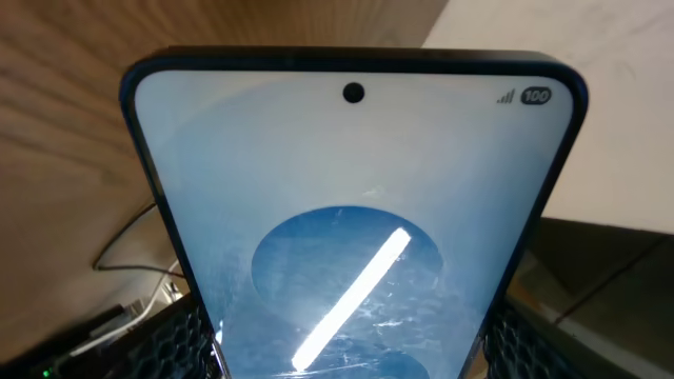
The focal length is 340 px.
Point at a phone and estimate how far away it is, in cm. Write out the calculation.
Position in the image: (352, 166)
Endpoints: (161, 213), (540, 213)
Apparent span = 540 - 161 = 379 px
Actual span: about 7.5 cm
Depth = focal length * actual span / apparent span = 340 * 7.5 / 379 = 6.7 cm
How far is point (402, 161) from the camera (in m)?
0.061
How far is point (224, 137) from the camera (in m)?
0.060
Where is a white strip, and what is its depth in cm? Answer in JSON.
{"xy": [392, 248], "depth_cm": 7.2}
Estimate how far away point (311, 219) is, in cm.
6.8
